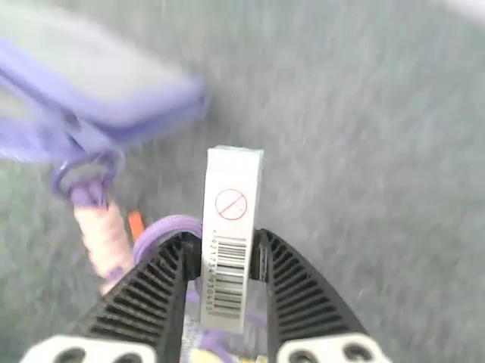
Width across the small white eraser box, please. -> around 1.7 cm
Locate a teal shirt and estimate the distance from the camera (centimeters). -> no teal shirt visible
